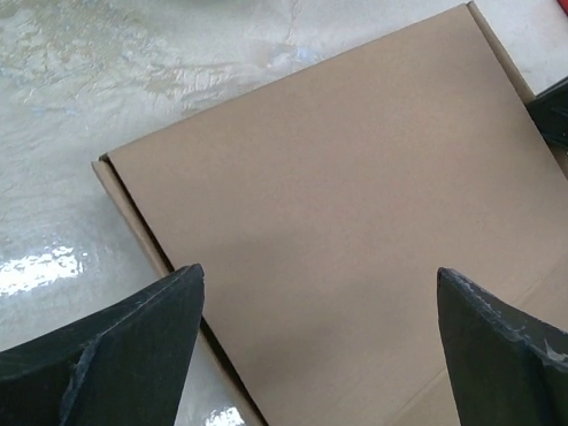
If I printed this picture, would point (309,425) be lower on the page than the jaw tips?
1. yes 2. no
1
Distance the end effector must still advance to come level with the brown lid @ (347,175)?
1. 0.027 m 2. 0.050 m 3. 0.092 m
3
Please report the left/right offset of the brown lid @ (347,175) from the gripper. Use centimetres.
right by 1.1 cm
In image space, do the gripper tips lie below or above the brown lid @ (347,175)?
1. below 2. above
1
